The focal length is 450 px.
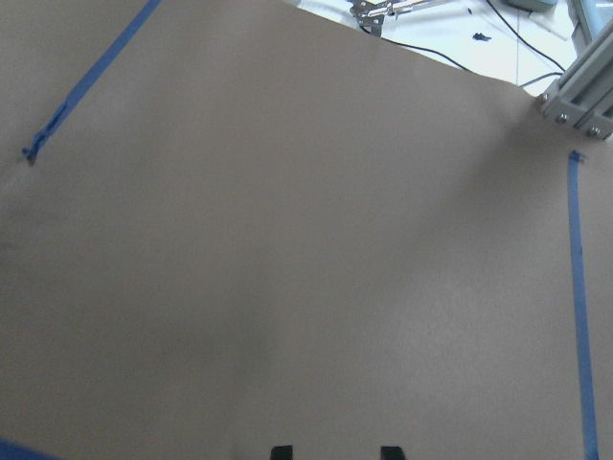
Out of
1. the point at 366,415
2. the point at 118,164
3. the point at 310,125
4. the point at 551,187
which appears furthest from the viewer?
the point at 551,187

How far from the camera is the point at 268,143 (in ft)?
1.111

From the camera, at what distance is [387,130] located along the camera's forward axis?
372 millimetres

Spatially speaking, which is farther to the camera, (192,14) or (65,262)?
(192,14)

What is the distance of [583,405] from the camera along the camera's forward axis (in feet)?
0.925

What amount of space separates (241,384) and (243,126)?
0.626ft

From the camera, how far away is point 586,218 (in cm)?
37.1

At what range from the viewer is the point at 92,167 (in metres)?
0.297

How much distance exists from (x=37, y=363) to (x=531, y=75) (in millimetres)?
687

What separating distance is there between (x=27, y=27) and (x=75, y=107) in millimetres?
93

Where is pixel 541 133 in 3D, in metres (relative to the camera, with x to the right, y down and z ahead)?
(0.216, -0.091, 0.409)

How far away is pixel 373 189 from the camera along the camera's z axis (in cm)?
33.7

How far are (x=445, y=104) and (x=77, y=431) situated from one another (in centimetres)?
37.1

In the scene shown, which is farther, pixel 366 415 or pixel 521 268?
pixel 521 268

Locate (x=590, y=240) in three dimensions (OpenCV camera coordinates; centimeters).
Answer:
(22.9, 0.6, 36.0)

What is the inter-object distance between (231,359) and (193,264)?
0.211ft

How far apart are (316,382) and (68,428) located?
129 millimetres

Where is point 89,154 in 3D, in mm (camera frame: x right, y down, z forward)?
(-147, -53, 301)

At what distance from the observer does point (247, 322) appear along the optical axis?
265 millimetres

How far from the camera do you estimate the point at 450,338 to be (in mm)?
285

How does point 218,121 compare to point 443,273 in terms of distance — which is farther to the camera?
point 218,121

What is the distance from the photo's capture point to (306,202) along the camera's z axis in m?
0.318

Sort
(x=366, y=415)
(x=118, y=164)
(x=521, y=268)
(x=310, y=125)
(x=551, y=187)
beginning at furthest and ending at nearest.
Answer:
(x=551, y=187) → (x=310, y=125) → (x=521, y=268) → (x=118, y=164) → (x=366, y=415)
